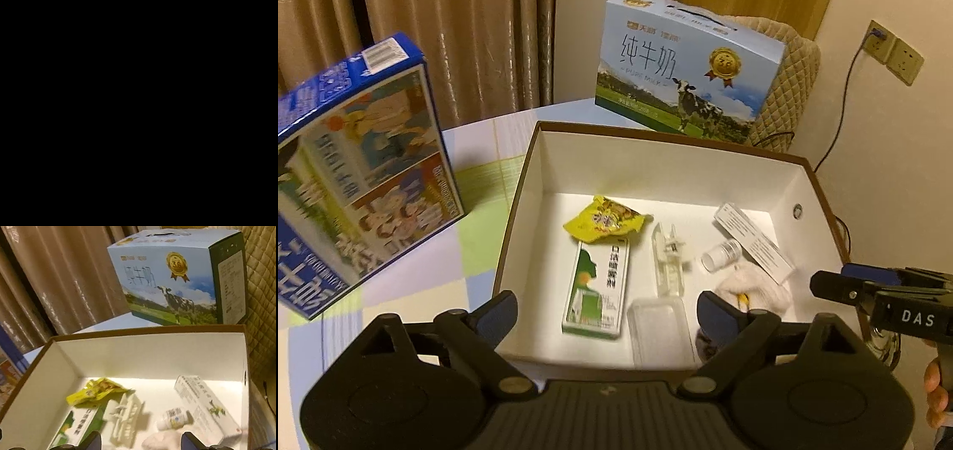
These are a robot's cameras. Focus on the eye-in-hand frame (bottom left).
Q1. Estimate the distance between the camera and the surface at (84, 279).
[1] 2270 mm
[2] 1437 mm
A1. [2] 1437 mm

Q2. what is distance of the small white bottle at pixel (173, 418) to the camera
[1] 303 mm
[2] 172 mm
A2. [1] 303 mm

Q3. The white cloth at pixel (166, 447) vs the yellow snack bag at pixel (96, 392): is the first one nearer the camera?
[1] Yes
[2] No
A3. [1] Yes

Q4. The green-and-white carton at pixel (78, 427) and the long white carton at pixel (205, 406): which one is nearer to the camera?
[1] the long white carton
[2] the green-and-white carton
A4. [1] the long white carton

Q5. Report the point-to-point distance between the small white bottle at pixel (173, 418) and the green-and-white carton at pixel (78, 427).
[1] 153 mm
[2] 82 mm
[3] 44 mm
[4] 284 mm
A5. [1] 153 mm

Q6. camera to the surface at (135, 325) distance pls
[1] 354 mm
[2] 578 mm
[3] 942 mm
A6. [2] 578 mm

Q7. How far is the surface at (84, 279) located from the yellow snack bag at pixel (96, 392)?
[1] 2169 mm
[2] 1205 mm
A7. [2] 1205 mm

